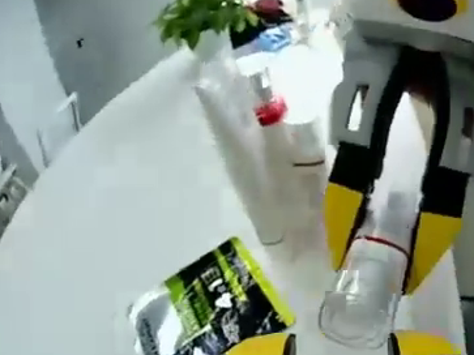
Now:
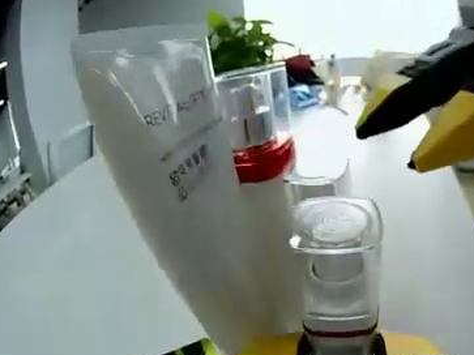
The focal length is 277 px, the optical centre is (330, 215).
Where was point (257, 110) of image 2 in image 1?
[264, 85]
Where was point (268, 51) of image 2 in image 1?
[237, 0]
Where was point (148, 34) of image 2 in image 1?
[214, 63]
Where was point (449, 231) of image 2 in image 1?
[401, 146]
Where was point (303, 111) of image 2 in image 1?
[278, 53]
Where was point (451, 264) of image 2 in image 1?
[400, 169]
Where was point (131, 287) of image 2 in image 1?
[165, 219]
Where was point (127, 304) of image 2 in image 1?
[165, 231]
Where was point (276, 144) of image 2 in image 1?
[276, 103]
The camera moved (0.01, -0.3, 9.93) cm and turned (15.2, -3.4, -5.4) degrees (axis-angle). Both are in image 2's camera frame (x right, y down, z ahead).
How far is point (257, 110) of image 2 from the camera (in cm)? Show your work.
Match in image 1: (264, 85)
Lens distortion: too large to triangulate
Depth ~ 11.3 cm
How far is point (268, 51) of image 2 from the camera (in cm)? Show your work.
Match in image 1: (237, 0)
Lens distortion: too large to triangulate
Depth ~ 78.7 cm
